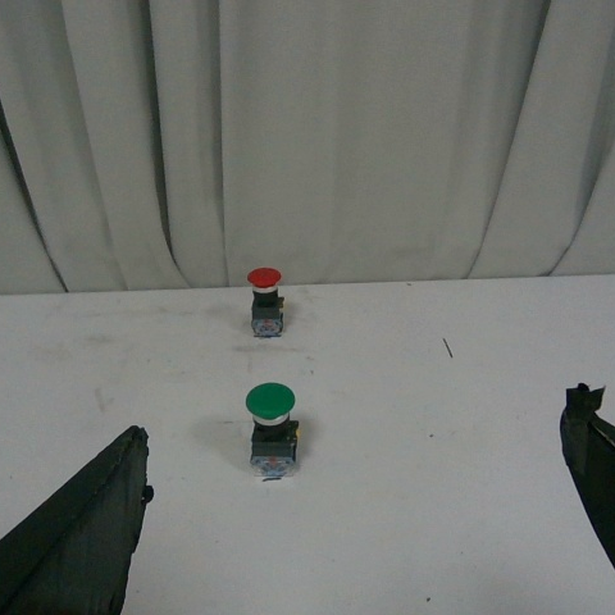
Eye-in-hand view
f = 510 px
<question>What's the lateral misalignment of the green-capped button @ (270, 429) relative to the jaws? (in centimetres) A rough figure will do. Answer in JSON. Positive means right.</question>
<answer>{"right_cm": -3}</answer>
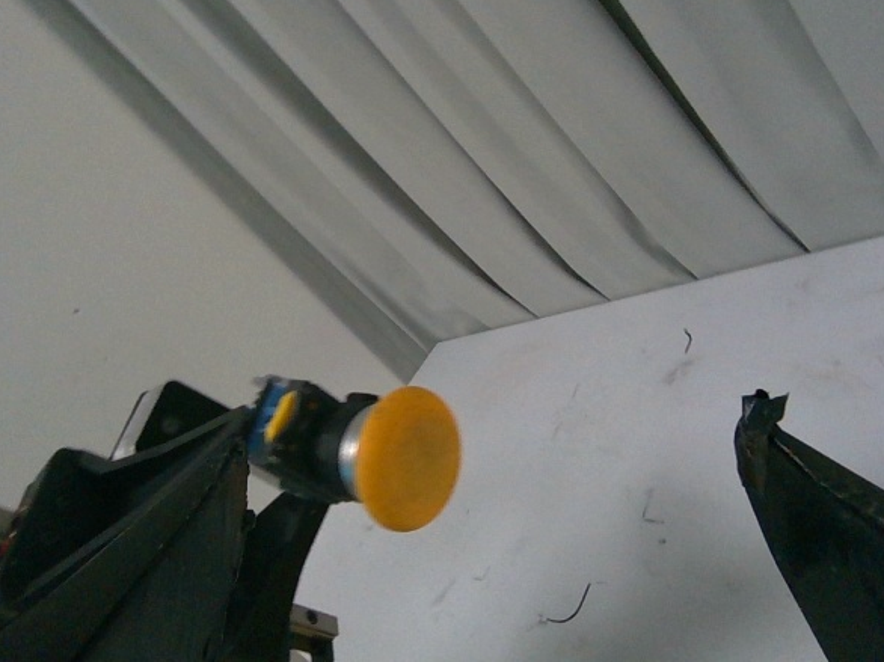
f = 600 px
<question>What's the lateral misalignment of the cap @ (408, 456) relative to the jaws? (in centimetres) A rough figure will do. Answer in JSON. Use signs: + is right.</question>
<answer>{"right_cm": -1}</answer>
